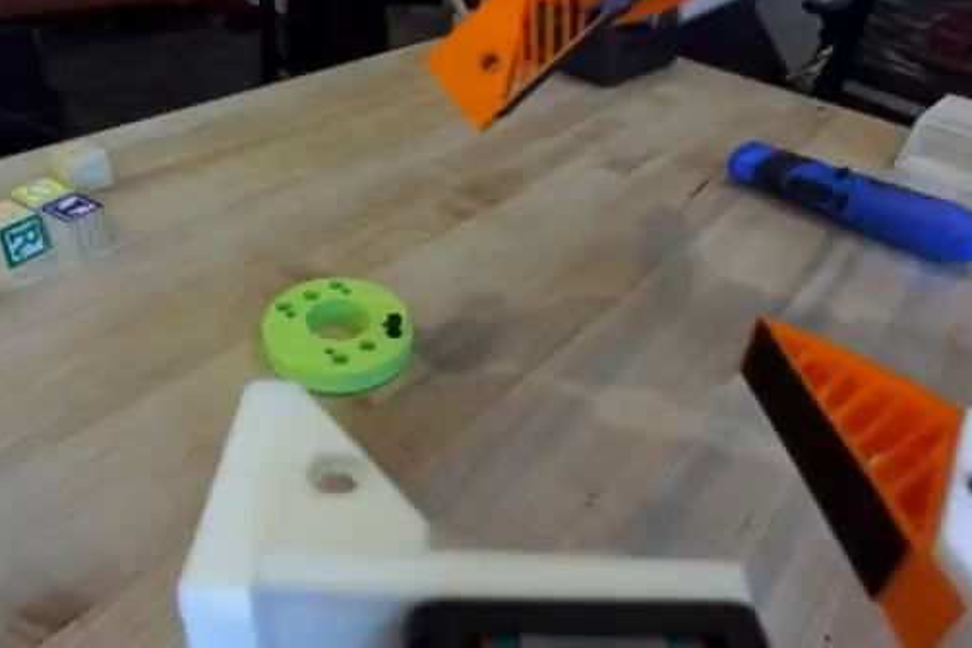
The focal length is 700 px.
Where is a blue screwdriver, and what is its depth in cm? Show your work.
Location: (922, 223)
Opposite edges: (866, 234), (883, 183)
Apparent span = √((883 - 866)² + (234 - 183)²) = 54 px
Real span ≈ 4.3 cm
Distance from the camera = focal length · real span / apparent span = 700 · 4.3 / 54 = 55.7 cm
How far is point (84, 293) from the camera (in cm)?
44.3
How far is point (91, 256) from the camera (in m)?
0.47
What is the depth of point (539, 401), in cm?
40.2
